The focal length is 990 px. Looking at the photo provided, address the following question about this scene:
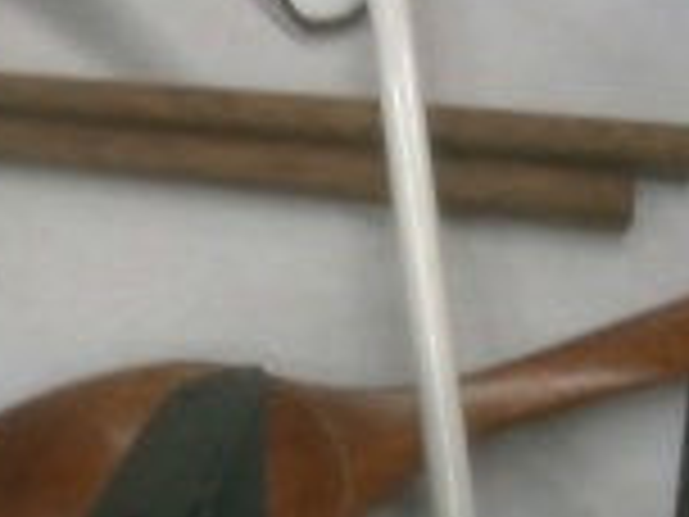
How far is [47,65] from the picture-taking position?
0.169 metres

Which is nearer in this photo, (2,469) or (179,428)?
(179,428)

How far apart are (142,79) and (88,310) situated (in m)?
0.040

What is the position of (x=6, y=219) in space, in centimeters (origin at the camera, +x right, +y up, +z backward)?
(-5.3, 0.6, -16.0)

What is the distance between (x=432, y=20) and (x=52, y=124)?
63 mm

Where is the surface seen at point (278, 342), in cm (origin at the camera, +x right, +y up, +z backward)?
(-1.0, -1.3, -14.9)

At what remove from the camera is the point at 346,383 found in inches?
5.73

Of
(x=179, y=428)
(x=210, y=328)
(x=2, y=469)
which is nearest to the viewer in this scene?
(x=179, y=428)

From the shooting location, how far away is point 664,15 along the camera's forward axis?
0.161m

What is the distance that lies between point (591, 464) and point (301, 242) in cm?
5.5

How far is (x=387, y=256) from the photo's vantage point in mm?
152

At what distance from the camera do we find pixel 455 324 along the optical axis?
0.147m

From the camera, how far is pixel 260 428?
94 mm

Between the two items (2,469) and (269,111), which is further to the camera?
(269,111)

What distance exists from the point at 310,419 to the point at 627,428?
1.82 inches

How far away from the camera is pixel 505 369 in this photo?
5.31 inches

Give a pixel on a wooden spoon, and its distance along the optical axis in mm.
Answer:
(333, 451), 129 mm

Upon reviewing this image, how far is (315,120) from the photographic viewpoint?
0.155 metres
